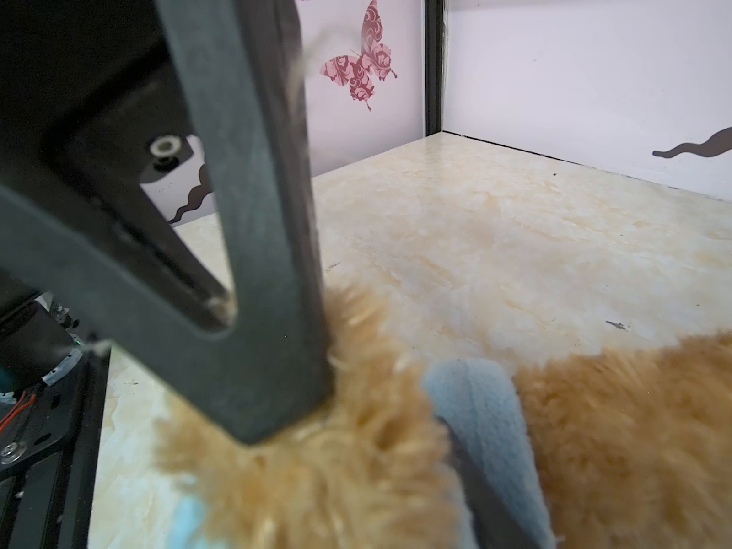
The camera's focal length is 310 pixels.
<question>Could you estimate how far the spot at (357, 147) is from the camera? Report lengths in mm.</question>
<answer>720 mm</answer>
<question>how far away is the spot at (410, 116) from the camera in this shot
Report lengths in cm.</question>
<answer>75.9 cm</answer>
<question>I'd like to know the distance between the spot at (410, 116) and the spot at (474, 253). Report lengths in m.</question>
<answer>0.519 m</answer>
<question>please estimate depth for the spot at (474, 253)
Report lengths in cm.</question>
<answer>37.4 cm</answer>
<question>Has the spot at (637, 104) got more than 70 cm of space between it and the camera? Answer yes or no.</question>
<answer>no</answer>
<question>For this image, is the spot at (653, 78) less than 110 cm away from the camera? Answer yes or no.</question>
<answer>yes</answer>
